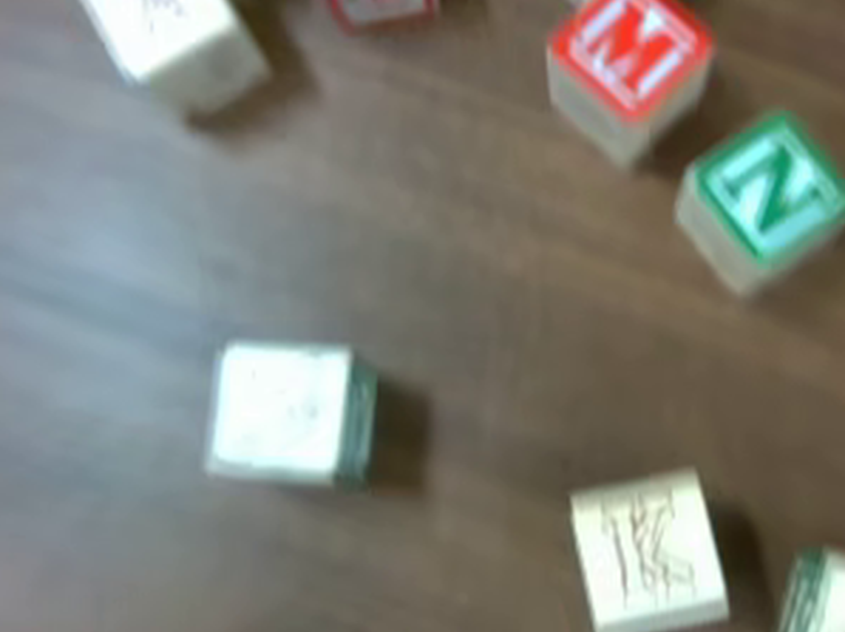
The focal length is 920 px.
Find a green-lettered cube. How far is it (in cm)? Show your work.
Location: (769, 199)
Edges: (721, 149), (805, 256)
Apparent span = sqrt((805 - 721)^2 + (256 - 149)^2) = 136 px
True span ≈ 3.2 cm
Distance from the camera = focal length * true span / apparent span = 920 * 3.2 / 136 = 21.6 cm
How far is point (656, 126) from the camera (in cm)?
23.5
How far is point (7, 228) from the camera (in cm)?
25.4
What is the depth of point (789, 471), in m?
0.236
